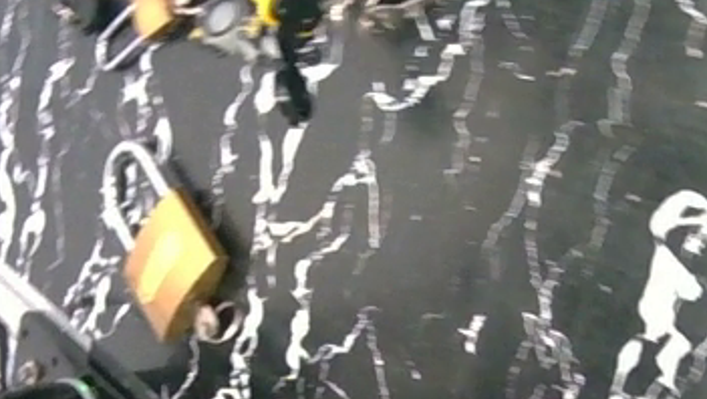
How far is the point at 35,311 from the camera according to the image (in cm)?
59.3

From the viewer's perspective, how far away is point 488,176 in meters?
0.339

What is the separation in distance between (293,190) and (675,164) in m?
0.189

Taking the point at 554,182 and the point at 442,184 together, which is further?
the point at 442,184

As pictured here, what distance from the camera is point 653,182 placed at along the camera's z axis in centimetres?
29.0

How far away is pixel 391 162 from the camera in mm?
374

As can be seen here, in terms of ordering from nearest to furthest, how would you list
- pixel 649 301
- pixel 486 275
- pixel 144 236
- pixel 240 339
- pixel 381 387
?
1. pixel 649 301
2. pixel 486 275
3. pixel 381 387
4. pixel 240 339
5. pixel 144 236

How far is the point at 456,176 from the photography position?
350 mm

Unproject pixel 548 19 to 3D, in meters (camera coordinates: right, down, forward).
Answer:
(0.072, -0.065, 0.321)

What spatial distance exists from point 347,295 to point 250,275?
0.067m

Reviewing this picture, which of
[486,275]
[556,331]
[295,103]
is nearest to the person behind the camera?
[556,331]

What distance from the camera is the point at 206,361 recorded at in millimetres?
464

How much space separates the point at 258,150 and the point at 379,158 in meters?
0.079

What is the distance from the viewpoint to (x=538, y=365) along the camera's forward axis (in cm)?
32.0

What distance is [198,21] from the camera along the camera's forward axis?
1.520 feet

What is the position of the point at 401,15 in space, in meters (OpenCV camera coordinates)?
(0.021, -0.075, 0.372)

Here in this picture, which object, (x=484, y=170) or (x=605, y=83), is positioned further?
(x=484, y=170)

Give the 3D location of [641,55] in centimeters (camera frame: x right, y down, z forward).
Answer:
(9.8, -4.9, 29.5)

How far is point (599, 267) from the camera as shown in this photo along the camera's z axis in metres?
0.304

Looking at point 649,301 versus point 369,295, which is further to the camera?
point 369,295

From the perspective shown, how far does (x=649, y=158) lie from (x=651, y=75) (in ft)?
0.090

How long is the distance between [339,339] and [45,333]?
0.879 feet
